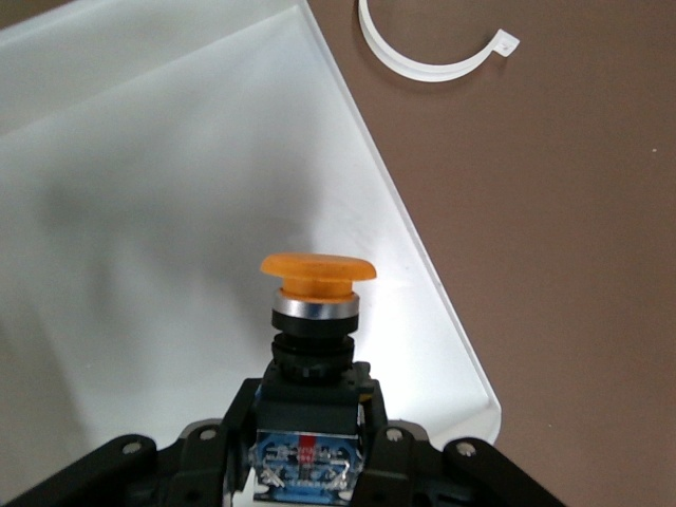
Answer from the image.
1. Tell me how far into the scene the spot at (183, 465) sits, measured from the camera. Roughly is fine.
0.10 meters or so.
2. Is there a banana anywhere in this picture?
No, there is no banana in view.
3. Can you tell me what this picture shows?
A black gripper holds a push-button switch with an orange top and a clear-and-blue body over a white tray on a brown surface, with a curved white strip lying nearby.
4. From this vantage point, how far off is the white drawer floor at (160, 190)? Roughly is fine.
Depth: 0.22 meters.
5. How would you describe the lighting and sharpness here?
Dim and uneven, slightly soft and grainy.
6. What's the distance from my viewpoint to the spot at (34, 269)? Roughly is fine.
I'd say 0.21 meters.
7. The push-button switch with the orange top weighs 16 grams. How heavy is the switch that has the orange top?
It weighs 16 grams.
